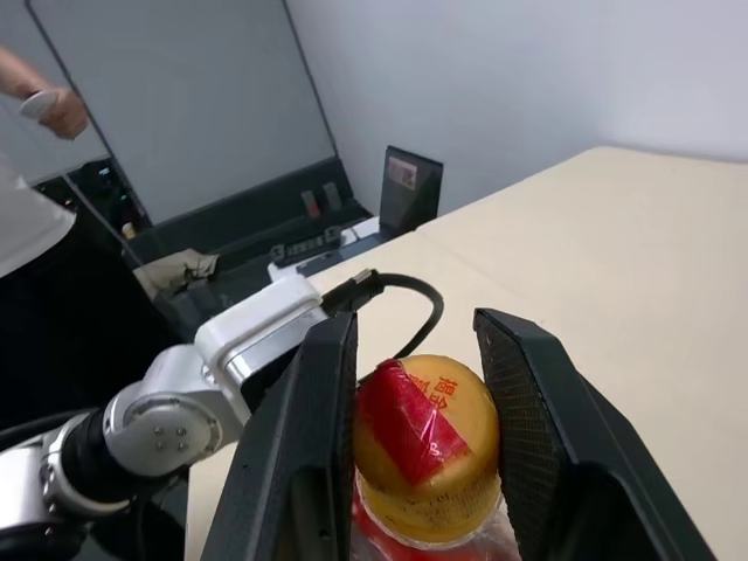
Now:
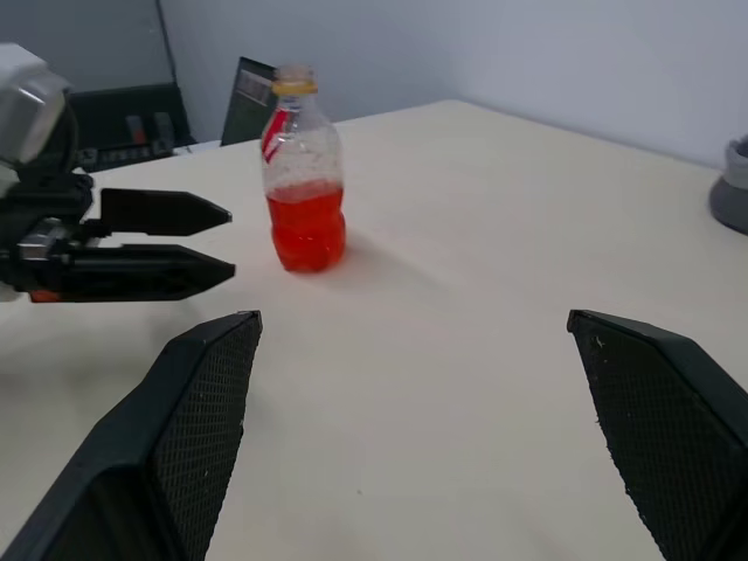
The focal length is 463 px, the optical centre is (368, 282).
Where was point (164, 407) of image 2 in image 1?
on the gripper
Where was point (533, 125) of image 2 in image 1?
[700, 165]
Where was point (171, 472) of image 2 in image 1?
on the gripper
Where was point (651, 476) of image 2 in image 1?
on the gripper
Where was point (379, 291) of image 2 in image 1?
hidden
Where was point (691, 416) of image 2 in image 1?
on the gripper
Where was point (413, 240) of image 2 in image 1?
[565, 338]
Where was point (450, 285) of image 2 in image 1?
[606, 393]
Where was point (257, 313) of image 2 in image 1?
on the gripper
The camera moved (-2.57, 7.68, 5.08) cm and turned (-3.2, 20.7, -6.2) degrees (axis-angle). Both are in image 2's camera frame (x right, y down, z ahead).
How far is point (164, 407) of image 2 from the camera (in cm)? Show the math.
Match in image 1: it moves with the camera, so can't triangulate
Depth by eye ≈ 6.2 cm
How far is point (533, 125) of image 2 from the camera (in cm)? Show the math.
Match in image 1: (700, 165)
Lens distortion: small
With the camera's turn undone = (700, 165) rotated by (3.2, -20.7, 6.2) degrees = (504, 182)
Disparity in y = 182 - 125 = 57 px
Pixels from centre = 182 - 282 = -100 px
Depth = (focal length × move down - pixels from centre × move ahead) / disparity = (463 × 7.68 - (-100) × 5.08) / 57 = (3555.84 - (-508)) / 57 = 4063.84 / 57 = 71.3 cm
